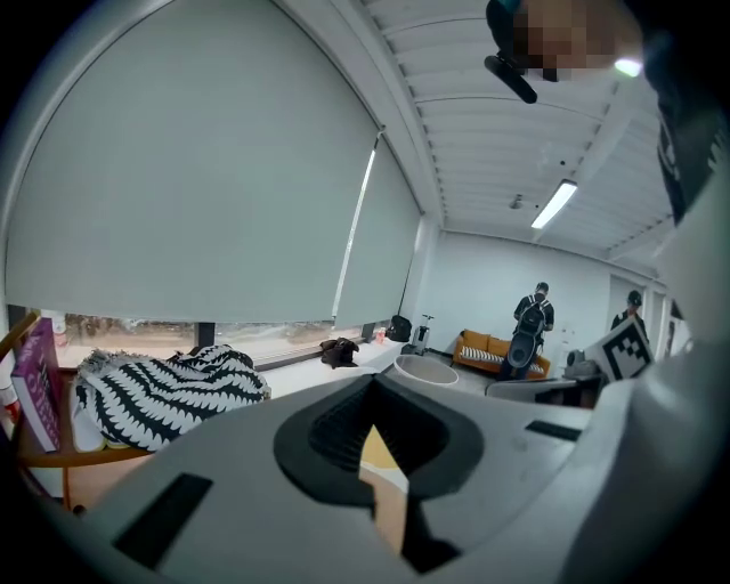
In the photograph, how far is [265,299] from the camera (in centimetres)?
81.0

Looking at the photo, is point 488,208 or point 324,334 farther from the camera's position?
point 488,208

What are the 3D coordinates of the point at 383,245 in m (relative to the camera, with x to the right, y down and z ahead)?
(0.160, -0.492, 1.869)

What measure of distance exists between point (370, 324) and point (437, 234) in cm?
254.3

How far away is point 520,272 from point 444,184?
2338mm

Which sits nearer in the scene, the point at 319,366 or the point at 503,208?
the point at 319,366

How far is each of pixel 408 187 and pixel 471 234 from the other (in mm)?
2072

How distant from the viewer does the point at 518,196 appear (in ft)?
6.393

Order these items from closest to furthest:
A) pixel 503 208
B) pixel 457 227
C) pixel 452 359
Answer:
1. pixel 503 208
2. pixel 452 359
3. pixel 457 227

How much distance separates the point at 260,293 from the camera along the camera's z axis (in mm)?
783

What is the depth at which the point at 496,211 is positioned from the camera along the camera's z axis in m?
2.567

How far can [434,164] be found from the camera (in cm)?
198.9

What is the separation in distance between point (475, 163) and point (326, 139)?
6.517 feet

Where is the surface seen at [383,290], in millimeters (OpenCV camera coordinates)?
(178, 4, 2100)

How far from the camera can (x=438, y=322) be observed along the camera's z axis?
136.35 inches

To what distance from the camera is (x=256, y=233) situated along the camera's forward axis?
70.1 centimetres

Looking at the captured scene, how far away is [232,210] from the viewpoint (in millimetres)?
581
